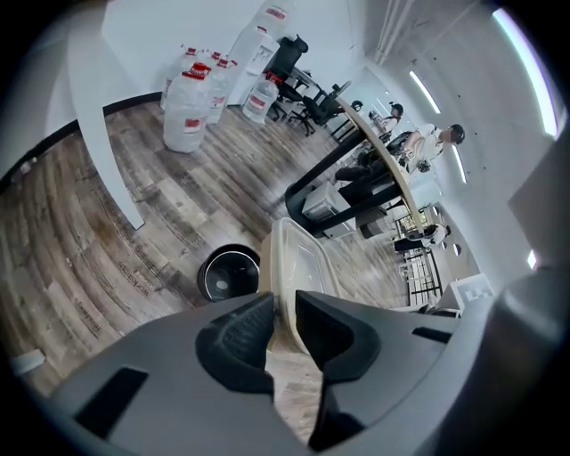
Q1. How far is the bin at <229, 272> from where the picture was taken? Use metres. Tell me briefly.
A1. Roughly 0.637 meters.

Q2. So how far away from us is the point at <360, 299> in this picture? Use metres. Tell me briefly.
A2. Depth: 1.335 meters.

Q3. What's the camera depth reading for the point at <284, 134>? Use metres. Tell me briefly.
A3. 1.767 meters.

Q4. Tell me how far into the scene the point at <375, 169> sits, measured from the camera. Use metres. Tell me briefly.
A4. Estimated at 1.082 meters.

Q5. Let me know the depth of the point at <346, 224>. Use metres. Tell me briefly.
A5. It's roughly 1.143 meters from the lens.

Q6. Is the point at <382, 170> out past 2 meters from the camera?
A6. no

